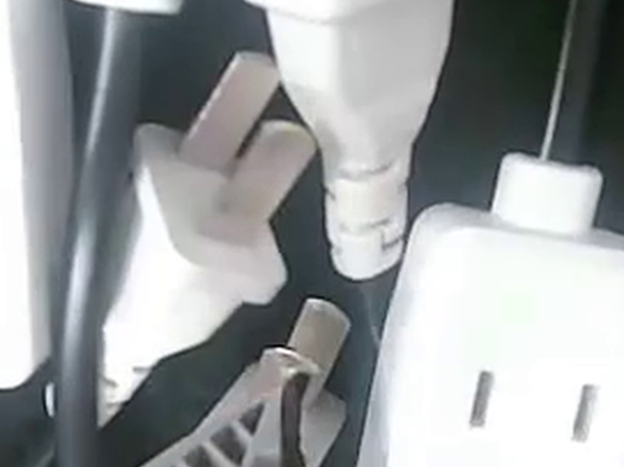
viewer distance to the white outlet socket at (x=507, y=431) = 4.0 inches.
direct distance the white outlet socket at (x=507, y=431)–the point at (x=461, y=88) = 1.5 inches.
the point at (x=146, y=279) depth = 4.1 inches.
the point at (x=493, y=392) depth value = 4.0 inches.
